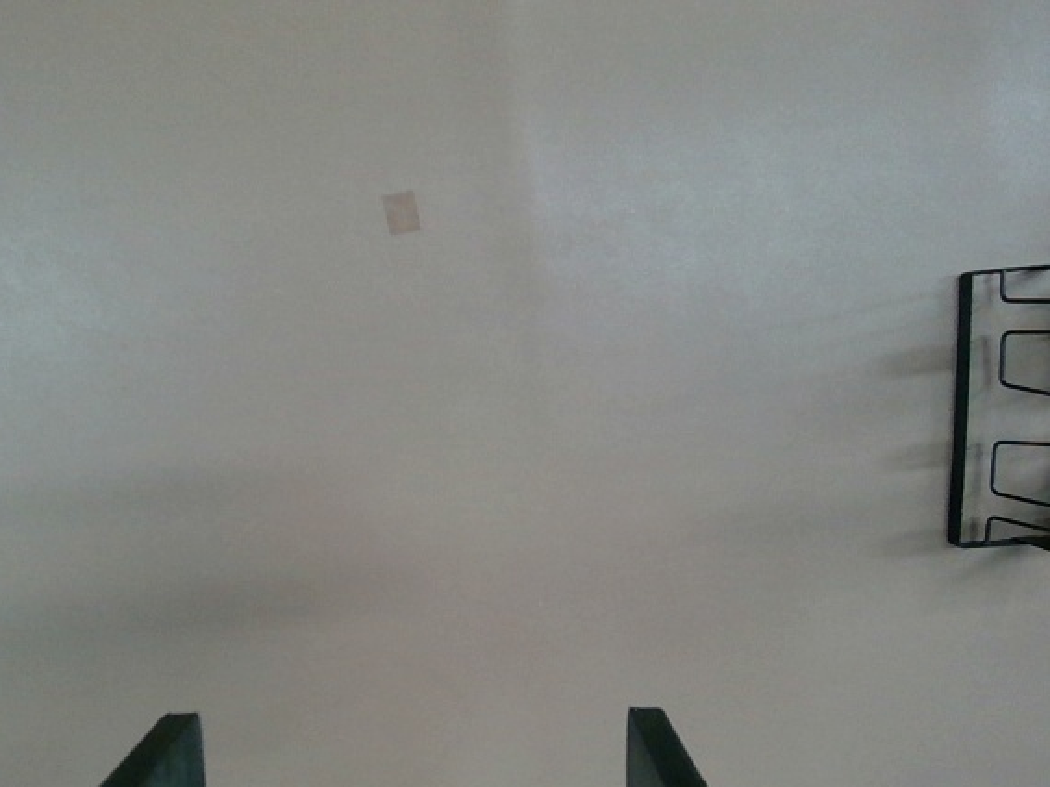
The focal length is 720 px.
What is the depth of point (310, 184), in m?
0.54
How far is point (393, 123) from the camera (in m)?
0.53
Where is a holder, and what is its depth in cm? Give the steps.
Pixel: (999, 408)
Endpoints: (998, 269), (998, 545)
Apparent span = 545 - 269 = 276 px
Real span ≈ 22.9 cm
Distance = focal length · real span / apparent span = 720 · 22.9 / 276 = 59.7 cm
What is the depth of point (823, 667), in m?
0.62
